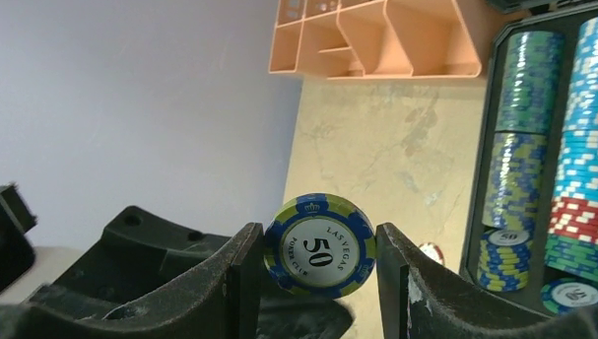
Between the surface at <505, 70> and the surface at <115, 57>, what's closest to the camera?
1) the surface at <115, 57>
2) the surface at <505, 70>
2
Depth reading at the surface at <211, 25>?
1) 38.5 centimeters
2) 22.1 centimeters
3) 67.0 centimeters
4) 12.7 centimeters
3
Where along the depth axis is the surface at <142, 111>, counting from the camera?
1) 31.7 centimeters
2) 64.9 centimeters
2
